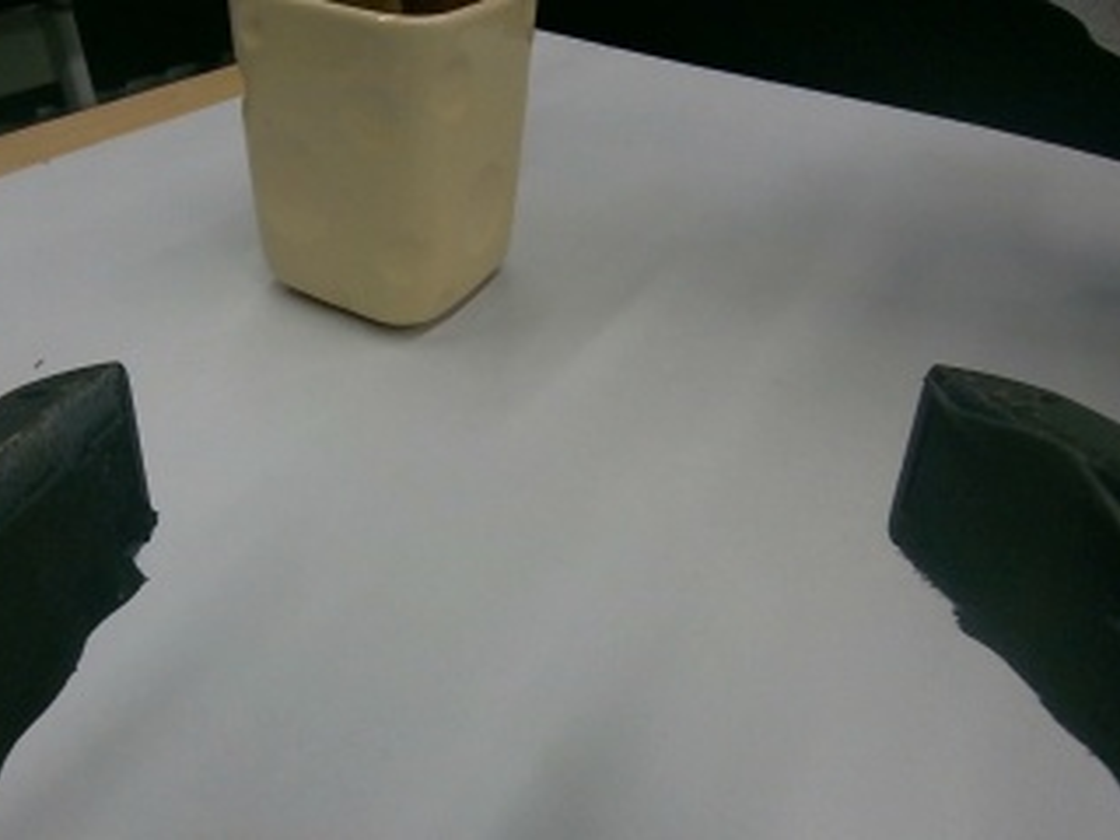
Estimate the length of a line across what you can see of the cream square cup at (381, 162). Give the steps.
Physical span: about 9.7 cm
Edge pixels: (250, 162), (519, 162)
Span in the image = 519 - 250 = 269 px
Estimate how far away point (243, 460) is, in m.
0.23
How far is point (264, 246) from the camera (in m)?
0.29
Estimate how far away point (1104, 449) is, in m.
0.07
